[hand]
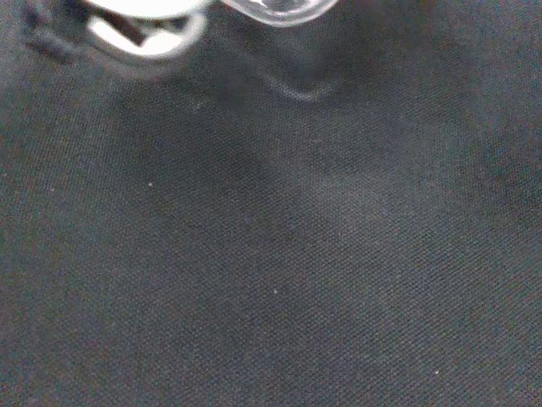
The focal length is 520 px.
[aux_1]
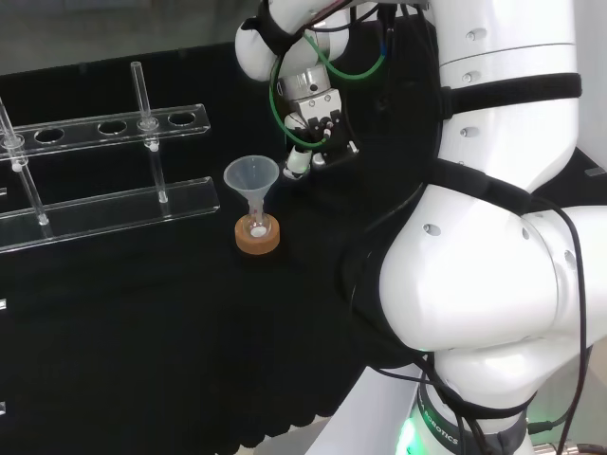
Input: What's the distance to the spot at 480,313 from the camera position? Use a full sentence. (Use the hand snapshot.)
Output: The camera is separated from the spot at 480,313 by 12.0 cm.
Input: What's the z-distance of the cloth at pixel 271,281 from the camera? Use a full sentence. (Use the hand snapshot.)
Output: The cloth at pixel 271,281 appears at a camera distance of 11.8 cm.
